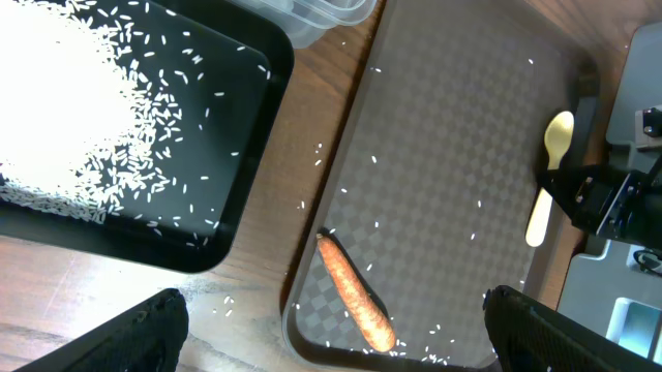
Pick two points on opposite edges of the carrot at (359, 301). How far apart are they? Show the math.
Actual size ≈ 12.6 cm
Endpoints: (319, 235), (388, 349)
Size in pixels = √((388 − 319)² + (349 − 235)²) = 133 px
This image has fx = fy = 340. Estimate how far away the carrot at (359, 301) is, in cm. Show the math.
Depth = focal length × actual size / size in pixels = 340 × 12.6 / 133 = 32.2 cm
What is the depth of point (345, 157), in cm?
30.6
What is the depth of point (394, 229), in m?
0.329
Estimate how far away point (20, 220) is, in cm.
21.7
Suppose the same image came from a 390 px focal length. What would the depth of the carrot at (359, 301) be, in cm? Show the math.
Depth = focal length × actual size / size in pixels = 390 × 12.6 / 133 = 36.9 cm
